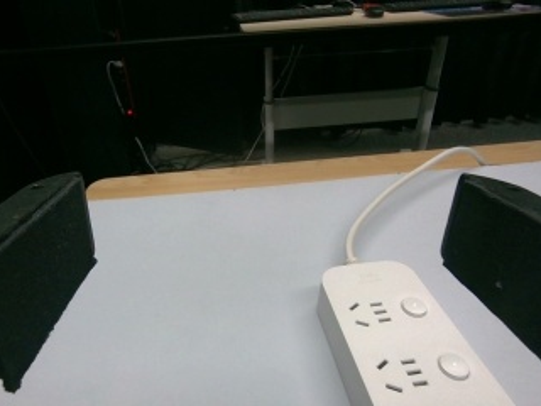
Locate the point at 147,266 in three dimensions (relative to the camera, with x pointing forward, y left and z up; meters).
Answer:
(0.322, 0.110, -0.057)

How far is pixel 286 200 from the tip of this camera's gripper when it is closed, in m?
0.309

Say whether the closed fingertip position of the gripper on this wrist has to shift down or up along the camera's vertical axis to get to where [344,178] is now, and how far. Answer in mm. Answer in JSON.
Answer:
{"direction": "up", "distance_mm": 34}

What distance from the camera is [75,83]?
1332mm

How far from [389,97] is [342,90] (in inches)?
15.74

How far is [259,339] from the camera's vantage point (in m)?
0.257

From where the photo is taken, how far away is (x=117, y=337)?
0.840ft

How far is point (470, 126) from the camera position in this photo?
2.662 m

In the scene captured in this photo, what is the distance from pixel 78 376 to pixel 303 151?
2.015 m

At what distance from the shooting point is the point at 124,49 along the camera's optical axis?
1.023 meters

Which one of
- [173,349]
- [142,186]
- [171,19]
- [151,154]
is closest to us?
[173,349]

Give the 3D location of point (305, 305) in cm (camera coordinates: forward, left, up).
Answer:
(28.4, -2.6, -7.8)

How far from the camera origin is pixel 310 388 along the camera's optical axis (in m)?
0.226

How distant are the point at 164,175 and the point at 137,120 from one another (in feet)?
5.683

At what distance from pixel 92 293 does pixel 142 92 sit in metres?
1.925

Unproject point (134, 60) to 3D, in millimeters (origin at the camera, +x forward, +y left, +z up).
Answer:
(1905, 729, 765)

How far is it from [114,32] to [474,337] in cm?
205.5

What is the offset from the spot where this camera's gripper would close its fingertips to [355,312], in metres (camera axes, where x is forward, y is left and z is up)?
(0.126, -0.053, -0.067)

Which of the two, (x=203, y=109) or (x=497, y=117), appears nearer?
(x=203, y=109)

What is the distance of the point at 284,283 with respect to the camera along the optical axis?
0.304 metres

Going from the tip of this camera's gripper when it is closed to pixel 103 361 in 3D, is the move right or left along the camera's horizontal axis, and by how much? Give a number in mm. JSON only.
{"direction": "left", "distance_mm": 113}

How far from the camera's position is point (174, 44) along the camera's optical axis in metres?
1.044

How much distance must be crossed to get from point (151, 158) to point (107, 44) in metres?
1.222

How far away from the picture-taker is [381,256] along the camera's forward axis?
333mm

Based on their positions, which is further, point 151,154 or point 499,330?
point 151,154

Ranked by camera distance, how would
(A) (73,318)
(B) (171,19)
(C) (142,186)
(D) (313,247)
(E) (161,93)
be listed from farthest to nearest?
(E) (161,93)
(B) (171,19)
(C) (142,186)
(D) (313,247)
(A) (73,318)

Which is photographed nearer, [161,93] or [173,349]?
[173,349]
